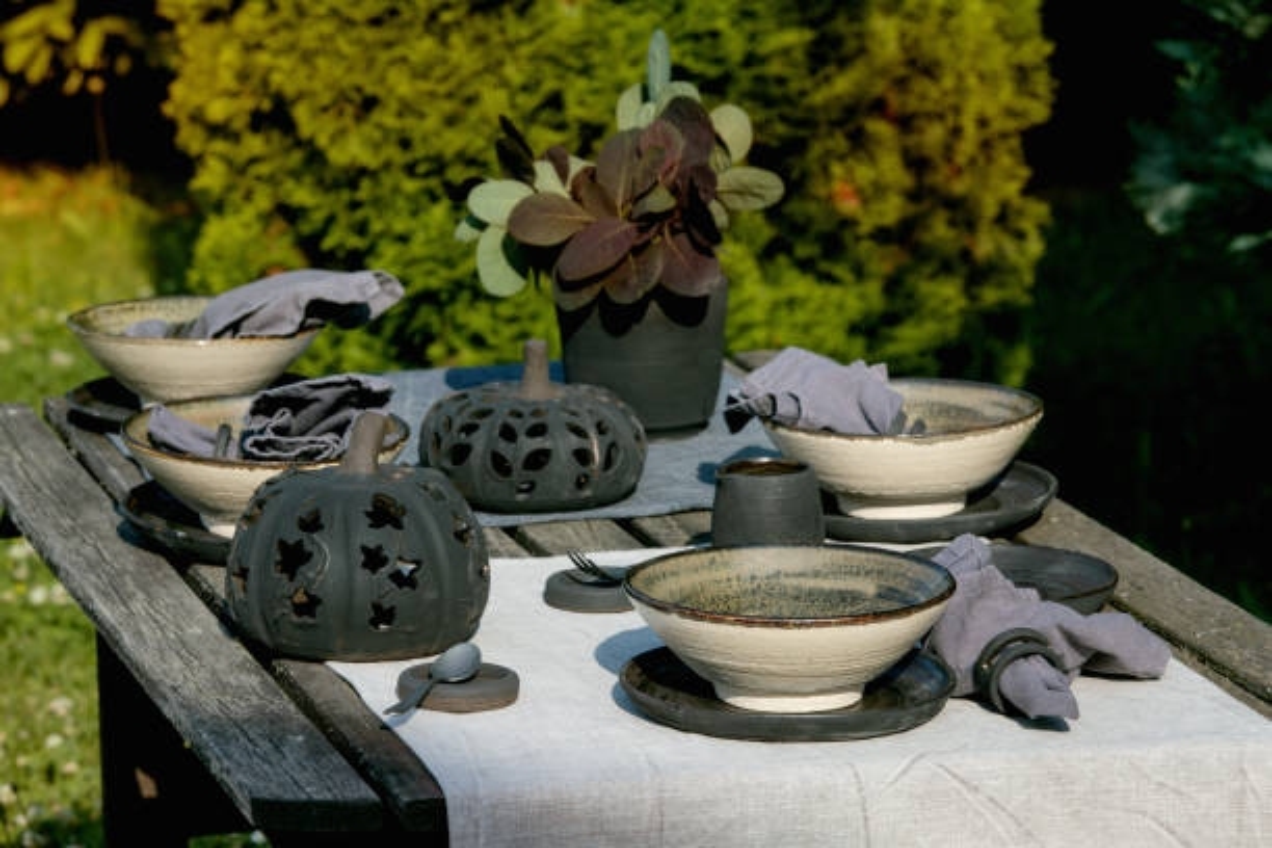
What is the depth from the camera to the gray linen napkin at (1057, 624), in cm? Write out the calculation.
Edge pixels: (933, 555), (1163, 675)
Real size across the line of sight ≈ 14.5 cm
Size in the image = √((1163 - 933)² + (675 - 555)²) = 259 px
Focal length ≈ 3860 px
Distance from the camera = focal length × real size / size in the image = 3860 × 14.5 / 259 = 216.1 cm
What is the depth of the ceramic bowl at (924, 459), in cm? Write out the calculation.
Edge pixels: (764, 425), (1039, 423)
Real size across the line of sight ≈ 17.4 cm
Size in the image = √((1039 - 764)² + (425 - 423)²) = 275 px
Distance from the camera = focal length × real size / size in the image = 3860 × 17.4 / 275 = 244.2 cm
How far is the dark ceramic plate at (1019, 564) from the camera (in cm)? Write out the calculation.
Edge pixels: (919, 549), (1099, 611)
Real size across the line of sight ≈ 11.7 cm
Size in the image = √((1099 - 919)² + (611 - 549)²) = 190 px
Distance from the camera = focal length × real size / size in the image = 3860 × 11.7 / 190 = 237.7 cm
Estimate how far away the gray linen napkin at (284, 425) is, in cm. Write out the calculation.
Edge pixels: (147, 433), (390, 401)
Real size across the line of sight ≈ 15.6 cm
Size in the image = √((390 - 147)² + (433 - 401)²) = 245 px
Distance from the camera = focal length × real size / size in the image = 3860 × 15.6 / 245 = 245.8 cm
